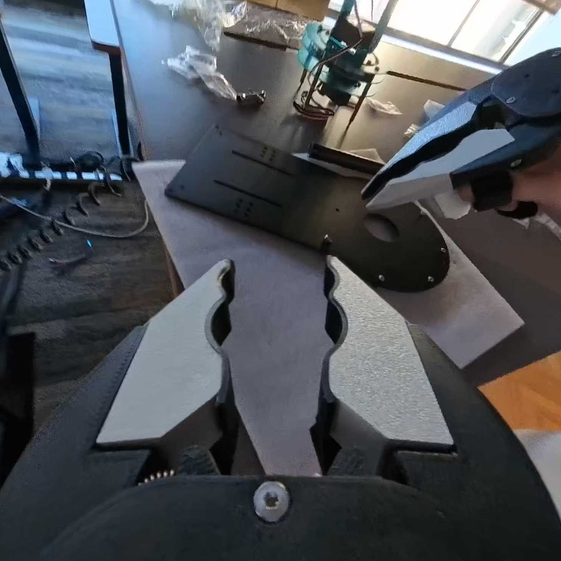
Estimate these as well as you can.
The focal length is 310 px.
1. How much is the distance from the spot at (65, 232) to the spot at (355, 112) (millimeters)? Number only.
1426
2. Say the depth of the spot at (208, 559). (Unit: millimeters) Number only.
43
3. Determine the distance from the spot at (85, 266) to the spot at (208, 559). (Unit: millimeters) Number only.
1527
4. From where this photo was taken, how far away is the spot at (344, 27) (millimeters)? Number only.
384
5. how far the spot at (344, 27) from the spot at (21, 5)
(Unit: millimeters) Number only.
3153
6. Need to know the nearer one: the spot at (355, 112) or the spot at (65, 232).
spot at (355, 112)
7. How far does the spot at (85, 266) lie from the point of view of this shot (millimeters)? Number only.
1321
